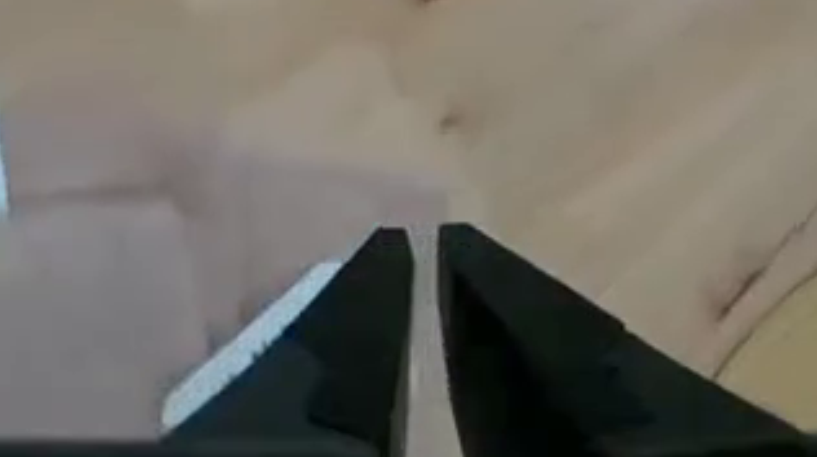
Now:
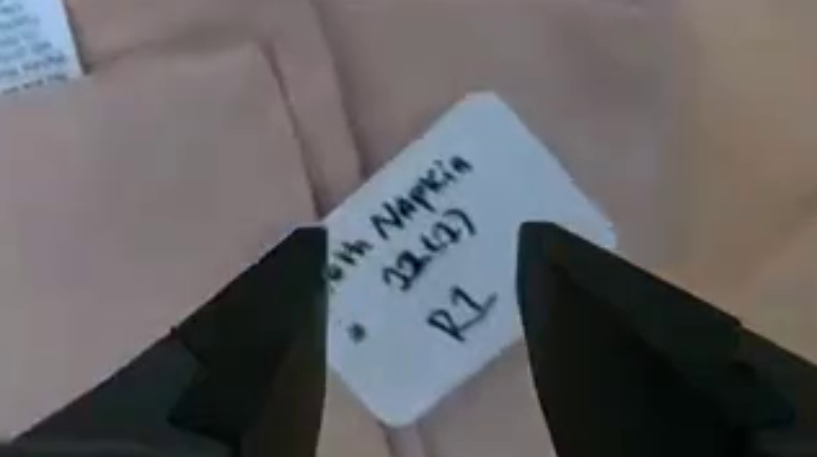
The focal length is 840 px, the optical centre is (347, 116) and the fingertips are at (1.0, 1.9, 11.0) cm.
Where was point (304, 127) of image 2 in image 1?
[200, 275]
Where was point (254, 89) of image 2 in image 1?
[166, 238]
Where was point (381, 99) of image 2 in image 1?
[256, 260]
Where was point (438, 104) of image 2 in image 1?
[297, 269]
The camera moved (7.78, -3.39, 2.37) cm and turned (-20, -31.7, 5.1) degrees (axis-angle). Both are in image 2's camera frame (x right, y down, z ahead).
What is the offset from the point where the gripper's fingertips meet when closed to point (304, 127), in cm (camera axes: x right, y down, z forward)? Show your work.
Same point in image 1: (200, 275)
Lens distortion: small
With the camera's turn undone = (200, 275) rotated by (20, 31.7, -5.1) degrees = (689, -38)
Disparity in x = 689 - 304 = 385 px
Pixels from centre = 689 - 347 = 342 px
Depth = (focal length * move right - pixels from centre * move ahead) / disparity = (840 * 7.78 - 342 * 2.37) / 385 = (6535.2 - 810.54) / 385 = 5724.66 / 385 = 14.9 cm
Right of the camera = (x - centre x) * depth / focal length = (304 - 347) * 14.9 / 840 = -0.8 cm
Down from the camera = (y - centre y) * depth / focal length = (127 - 116) * 14.9 / 840 = 0.2 cm
Offset = (right, down, depth) - fingertips = (-0.8, 0.2, 14.9) - (1.0, 1.9, 11.0) = (-1.8, -1.7, 3.9) cm
Would closing now pinch that exact spot? no
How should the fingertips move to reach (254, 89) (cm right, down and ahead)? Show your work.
Same point in image 1: (166, 238)
Lens distortion: small
With the camera's turn undone = (166, 238) rotated by (20, 31.7, -5.1) degrees = (649, -73)
Disparity in x = 649 - 254 = 395 px
Pixels from centre = 649 - 347 = 302 px
Depth = (focal length * move right - pixels from centre * move ahead) / disparity = (840 * 7.78 - 302 * 2.37) / 395 = (6535.2 - 715.74) / 395 = 5819.46 / 395 = 14.7 cm
Right of the camera = (x - centre x) * depth / focal length = (254 - 347) * 14.7 / 840 = -1.6 cm
Down from the camera = (y - centre y) * depth / focal length = (89 - 116) * 14.7 / 840 = -0.5 cm
Offset = (right, down, depth) - fingertips = (-1.6, -0.5, 14.7) - (1.0, 1.9, 11.0) = (-2.6, -2.4, 3.7) cm
Would closing now pinch that exact spot? no
